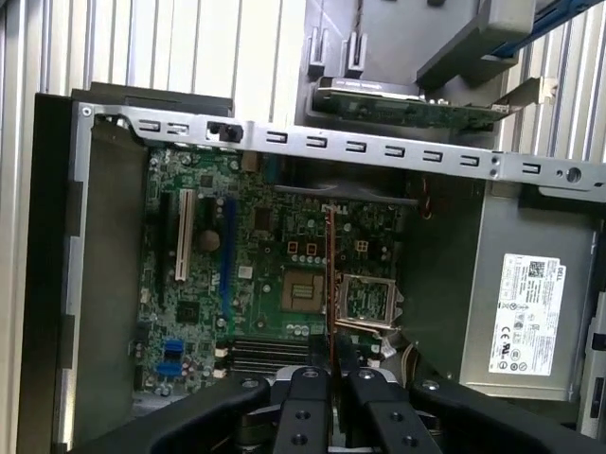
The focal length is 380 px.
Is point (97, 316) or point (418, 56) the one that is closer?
point (97, 316)

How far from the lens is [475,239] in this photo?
237 millimetres

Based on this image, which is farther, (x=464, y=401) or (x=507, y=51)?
(x=507, y=51)

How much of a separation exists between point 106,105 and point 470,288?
0.795 feet

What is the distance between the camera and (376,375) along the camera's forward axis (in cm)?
11.6

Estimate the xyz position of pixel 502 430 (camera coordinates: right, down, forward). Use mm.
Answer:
(46, 47, 87)

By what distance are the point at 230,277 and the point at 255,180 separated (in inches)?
3.88

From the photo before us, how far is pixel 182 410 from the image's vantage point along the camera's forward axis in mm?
92

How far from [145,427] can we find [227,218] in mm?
287

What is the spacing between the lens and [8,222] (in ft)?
1.187

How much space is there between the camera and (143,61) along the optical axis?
358 millimetres

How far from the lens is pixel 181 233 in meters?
0.347

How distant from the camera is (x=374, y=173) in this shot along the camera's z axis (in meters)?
0.226

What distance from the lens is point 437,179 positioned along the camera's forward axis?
29.5 centimetres

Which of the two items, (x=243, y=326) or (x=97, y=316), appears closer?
(x=97, y=316)

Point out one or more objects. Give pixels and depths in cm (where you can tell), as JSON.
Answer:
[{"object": "ram", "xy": [329, 284]}, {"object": "processor socket", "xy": [365, 297], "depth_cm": 37.5}, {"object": "power supply", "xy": [531, 304], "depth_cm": 23.9}]

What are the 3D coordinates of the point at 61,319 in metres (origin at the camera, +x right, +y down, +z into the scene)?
(-0.138, 0.050, 0.211)

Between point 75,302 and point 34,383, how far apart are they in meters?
0.051
